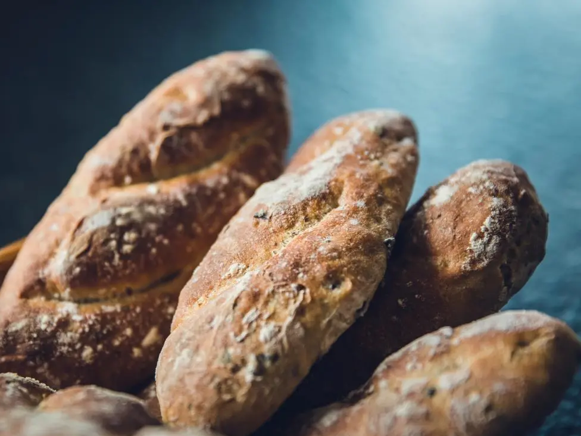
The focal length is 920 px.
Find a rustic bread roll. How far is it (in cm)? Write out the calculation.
Location: (135, 227)
Edges: (22, 373), (271, 56)
Span in the image = sqrt((271 - 22)^2 + (373 - 56)^2) = 403 px
Real span ≈ 16.5 cm
Depth = focal length * real span / span in the image = 920 * 16.5 / 403 = 37.7 cm
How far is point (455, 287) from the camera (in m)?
0.316
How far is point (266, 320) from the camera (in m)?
0.289
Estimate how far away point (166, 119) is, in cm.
40.2
